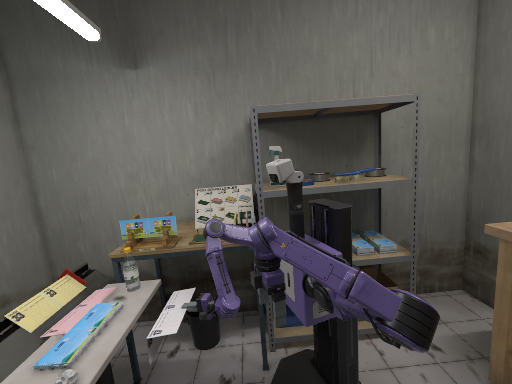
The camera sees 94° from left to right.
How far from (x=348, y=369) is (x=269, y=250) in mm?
809

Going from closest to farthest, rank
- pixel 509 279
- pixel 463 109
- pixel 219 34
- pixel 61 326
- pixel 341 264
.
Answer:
1. pixel 341 264
2. pixel 61 326
3. pixel 509 279
4. pixel 219 34
5. pixel 463 109

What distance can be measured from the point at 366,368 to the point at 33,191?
2627 mm

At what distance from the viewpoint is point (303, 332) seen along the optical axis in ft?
5.328

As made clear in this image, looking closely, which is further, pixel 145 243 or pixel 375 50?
pixel 375 50

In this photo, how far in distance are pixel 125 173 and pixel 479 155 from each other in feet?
8.974

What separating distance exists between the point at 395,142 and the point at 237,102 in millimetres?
1276

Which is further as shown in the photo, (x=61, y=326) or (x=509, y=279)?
(x=509, y=279)

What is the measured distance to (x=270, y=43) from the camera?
173.6 centimetres

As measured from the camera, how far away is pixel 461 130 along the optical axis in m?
1.889

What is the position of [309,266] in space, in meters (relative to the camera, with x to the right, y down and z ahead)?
(0.117, 0.163, 0.521)

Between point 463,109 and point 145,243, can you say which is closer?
point 145,243

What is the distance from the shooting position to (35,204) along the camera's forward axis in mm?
1840

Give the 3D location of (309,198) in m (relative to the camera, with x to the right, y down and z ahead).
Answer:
(0.432, 0.052, 1.922)

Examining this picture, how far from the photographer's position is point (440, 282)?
2083mm

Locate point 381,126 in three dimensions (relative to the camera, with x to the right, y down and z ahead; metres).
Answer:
(0.979, -0.511, 1.859)

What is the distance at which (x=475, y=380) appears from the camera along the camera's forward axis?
4.293 feet

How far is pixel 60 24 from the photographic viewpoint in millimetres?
1662

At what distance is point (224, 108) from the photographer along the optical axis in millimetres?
1791

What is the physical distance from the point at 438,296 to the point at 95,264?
2880 millimetres

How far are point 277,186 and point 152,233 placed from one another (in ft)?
2.680

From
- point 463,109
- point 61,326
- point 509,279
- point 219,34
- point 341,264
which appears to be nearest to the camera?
point 341,264

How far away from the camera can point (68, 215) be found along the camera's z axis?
6.112 feet
